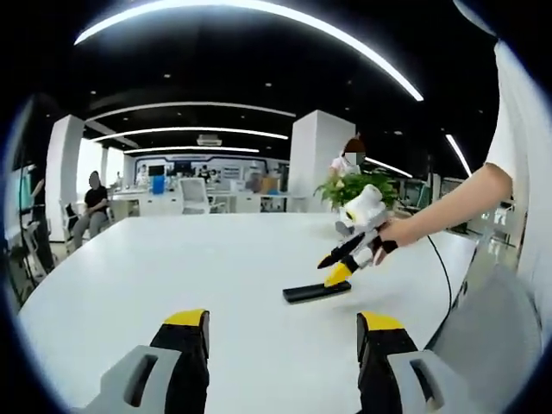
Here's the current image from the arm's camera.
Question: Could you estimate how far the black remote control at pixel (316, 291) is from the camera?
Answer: 34.8 cm

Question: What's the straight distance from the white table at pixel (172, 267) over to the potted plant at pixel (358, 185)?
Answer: 75.3 cm

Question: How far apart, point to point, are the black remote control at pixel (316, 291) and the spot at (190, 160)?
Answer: 546.8 cm

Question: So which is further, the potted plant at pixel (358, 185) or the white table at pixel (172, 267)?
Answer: the potted plant

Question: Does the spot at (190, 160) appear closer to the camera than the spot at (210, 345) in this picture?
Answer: nope

